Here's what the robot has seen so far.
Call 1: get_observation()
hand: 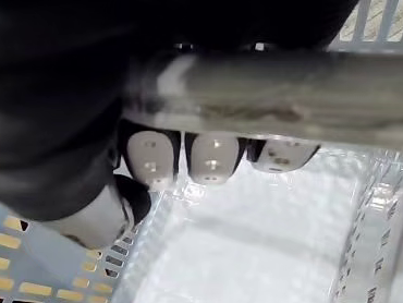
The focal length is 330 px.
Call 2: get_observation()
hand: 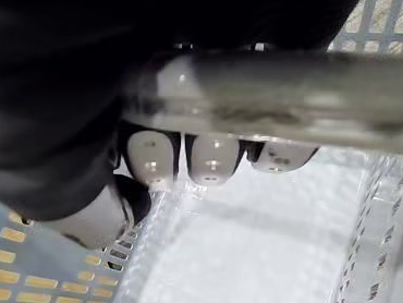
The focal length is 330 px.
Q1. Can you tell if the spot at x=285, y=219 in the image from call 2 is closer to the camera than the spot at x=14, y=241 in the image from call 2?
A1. No.

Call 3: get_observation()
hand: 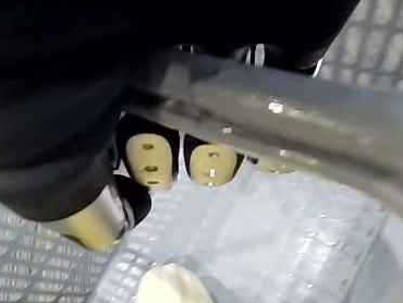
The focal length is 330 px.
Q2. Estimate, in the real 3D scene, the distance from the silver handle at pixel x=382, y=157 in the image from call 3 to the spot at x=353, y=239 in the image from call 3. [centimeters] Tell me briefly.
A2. That's roughly 28.6 cm.

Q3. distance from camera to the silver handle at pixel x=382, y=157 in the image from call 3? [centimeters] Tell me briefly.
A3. Depth: 5.7 cm.

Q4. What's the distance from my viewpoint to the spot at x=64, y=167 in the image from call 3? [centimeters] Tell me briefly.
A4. The depth is 7.0 cm.

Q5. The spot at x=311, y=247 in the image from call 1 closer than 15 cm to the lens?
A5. No.

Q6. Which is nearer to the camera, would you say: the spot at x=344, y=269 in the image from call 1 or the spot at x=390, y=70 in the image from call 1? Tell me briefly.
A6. The spot at x=390, y=70 in the image from call 1 sits closer.

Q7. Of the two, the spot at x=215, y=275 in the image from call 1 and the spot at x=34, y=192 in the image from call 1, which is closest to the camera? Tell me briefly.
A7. The spot at x=34, y=192 in the image from call 1 sits closer.

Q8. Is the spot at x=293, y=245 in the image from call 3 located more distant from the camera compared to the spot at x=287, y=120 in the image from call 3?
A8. Yes.

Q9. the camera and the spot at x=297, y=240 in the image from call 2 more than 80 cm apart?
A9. No.

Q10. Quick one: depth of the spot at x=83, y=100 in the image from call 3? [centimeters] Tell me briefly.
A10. Roughly 6.3 cm.

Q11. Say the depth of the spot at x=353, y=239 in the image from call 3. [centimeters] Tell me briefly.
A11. I'd estimate 31.0 cm.

